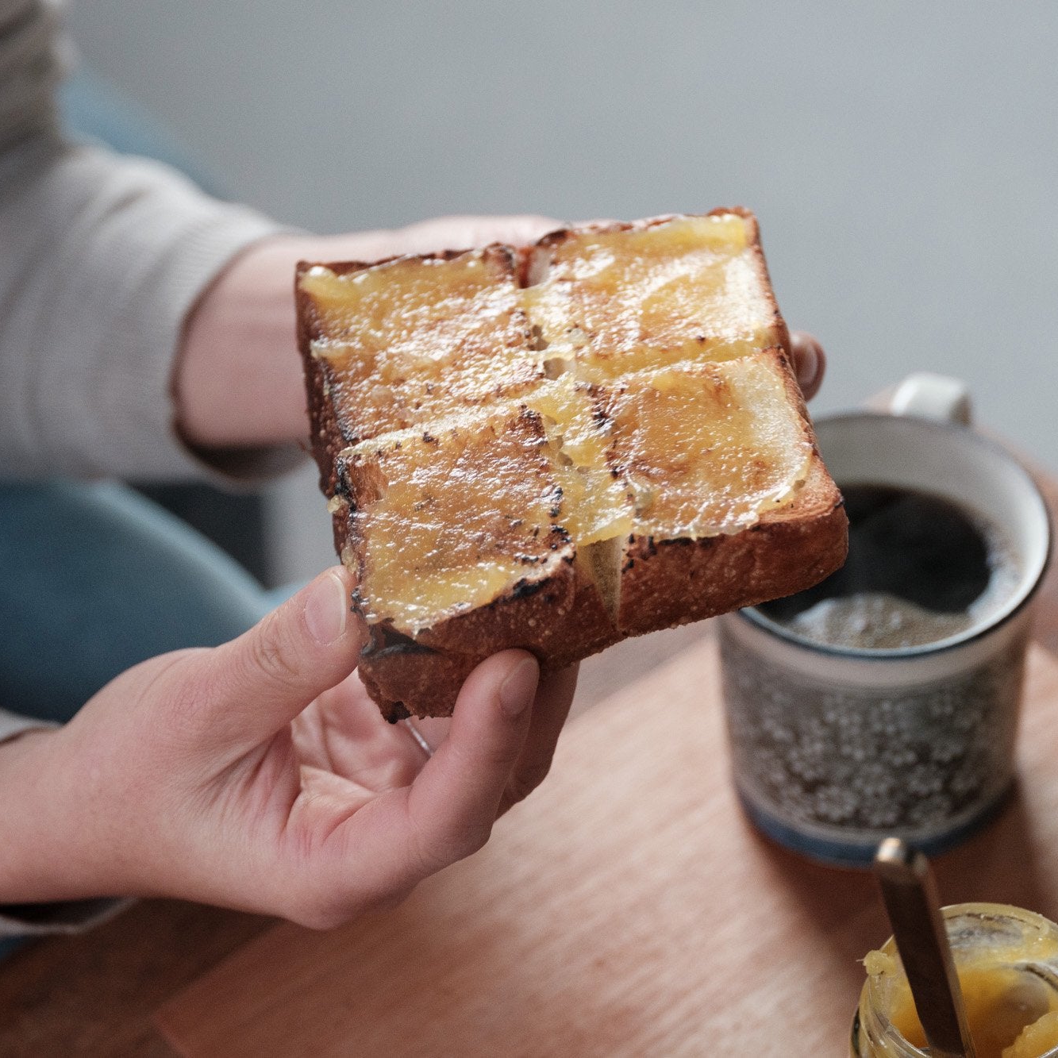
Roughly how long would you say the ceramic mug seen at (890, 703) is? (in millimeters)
124 millimeters

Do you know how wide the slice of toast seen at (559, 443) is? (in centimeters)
11.1 centimeters

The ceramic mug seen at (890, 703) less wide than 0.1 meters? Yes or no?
yes

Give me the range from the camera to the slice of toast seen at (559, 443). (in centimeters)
53.3 centimeters

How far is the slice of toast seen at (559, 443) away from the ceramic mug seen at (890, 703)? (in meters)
0.105 meters

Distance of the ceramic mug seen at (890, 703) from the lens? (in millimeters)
561 millimeters

